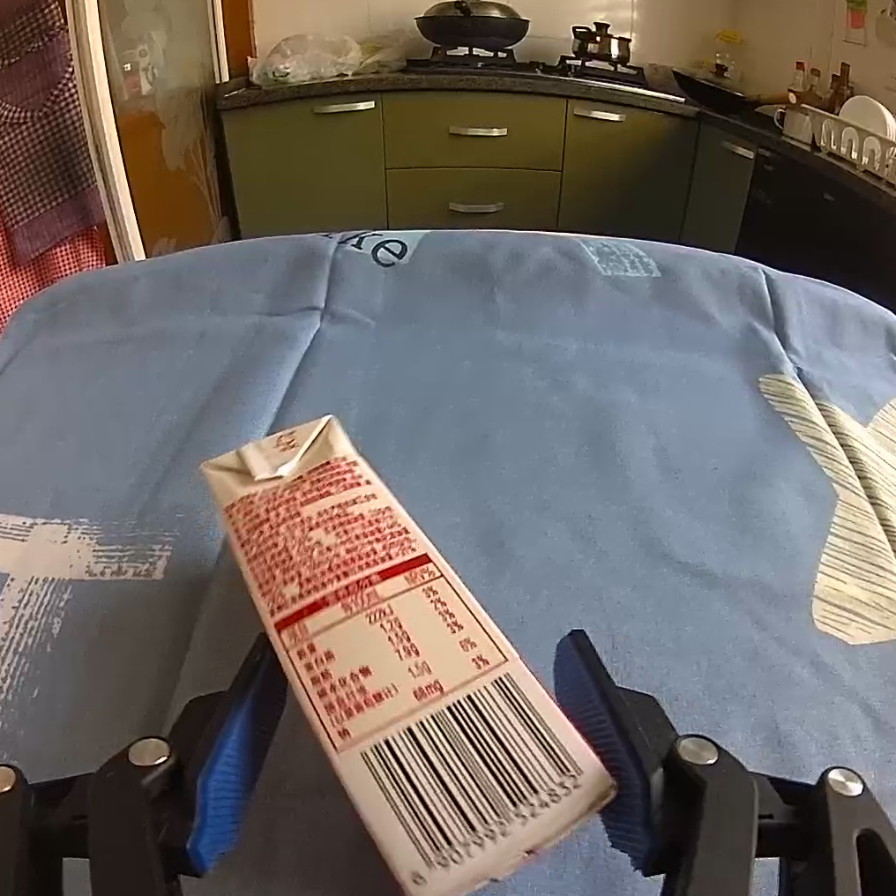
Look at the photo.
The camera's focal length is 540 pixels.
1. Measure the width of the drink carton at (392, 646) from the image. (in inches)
approximately 1.4 in
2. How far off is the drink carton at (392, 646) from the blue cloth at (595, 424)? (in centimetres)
approximately 15.2 cm
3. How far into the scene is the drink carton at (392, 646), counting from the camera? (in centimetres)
approximately 9.2 cm
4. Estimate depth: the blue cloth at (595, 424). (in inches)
approximately 8.2 in
